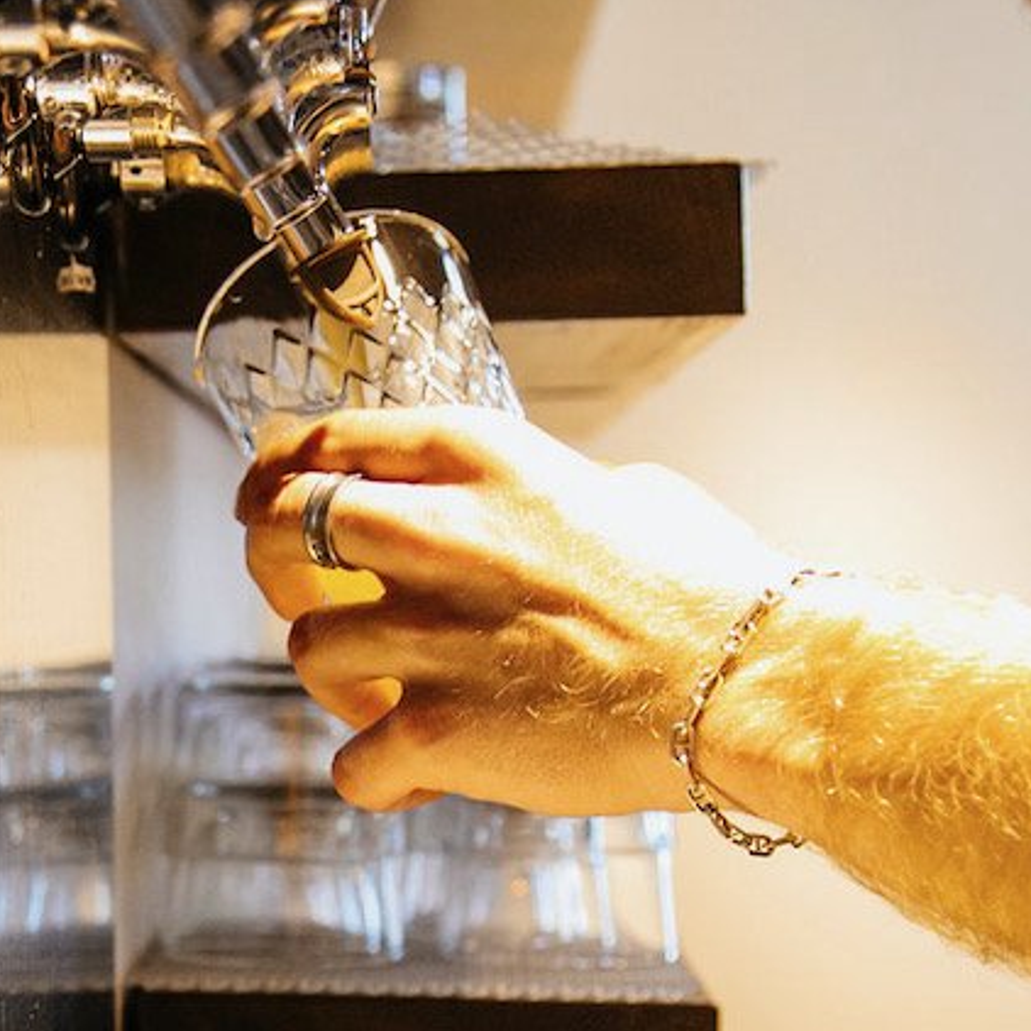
how far away is the chain bracelet near (x=704, y=699) from the camera in this shot
Answer in a sentence.
Answer: It's about 82.6 cm away.
distance camera the point at (x=1007, y=826)
Tell me briefly.
Answer: Depth: 78.1 cm.
What's the range from the camera to the point at (x=267, y=377)? Answer in a sentence.
Answer: The depth is 89.6 cm.
